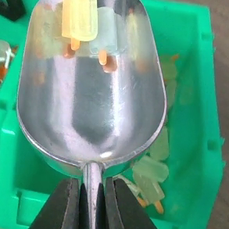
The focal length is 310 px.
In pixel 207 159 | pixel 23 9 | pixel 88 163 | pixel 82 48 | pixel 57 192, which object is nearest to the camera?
pixel 57 192

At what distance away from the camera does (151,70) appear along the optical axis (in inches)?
5.18

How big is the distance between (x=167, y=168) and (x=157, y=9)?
0.124 meters

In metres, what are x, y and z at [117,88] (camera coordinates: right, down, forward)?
(0.001, -0.011, 0.127)

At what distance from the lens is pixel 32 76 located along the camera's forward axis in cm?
12.5

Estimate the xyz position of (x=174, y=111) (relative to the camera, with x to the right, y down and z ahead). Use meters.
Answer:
(0.049, -0.002, 0.256)

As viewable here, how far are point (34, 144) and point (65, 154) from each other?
0.038ft

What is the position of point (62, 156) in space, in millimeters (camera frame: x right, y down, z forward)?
(-19, 15, 110)

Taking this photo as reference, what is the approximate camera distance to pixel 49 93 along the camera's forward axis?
0.124m

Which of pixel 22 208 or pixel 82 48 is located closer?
pixel 82 48

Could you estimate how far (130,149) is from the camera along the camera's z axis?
0.113 metres

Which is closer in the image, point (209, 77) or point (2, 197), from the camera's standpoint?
point (2, 197)

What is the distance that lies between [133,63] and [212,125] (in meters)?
0.075

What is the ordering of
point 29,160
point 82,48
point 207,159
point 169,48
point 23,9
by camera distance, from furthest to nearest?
point 169,48 > point 23,9 > point 29,160 > point 207,159 > point 82,48

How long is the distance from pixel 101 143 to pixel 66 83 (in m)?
0.031

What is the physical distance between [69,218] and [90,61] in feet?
0.256

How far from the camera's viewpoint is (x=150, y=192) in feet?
0.759

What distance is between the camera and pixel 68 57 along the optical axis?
0.436ft

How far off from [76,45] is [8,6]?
13.9 cm

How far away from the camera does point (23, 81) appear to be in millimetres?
122

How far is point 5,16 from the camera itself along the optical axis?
250 millimetres

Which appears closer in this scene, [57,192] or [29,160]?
[57,192]

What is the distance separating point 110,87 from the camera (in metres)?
0.127
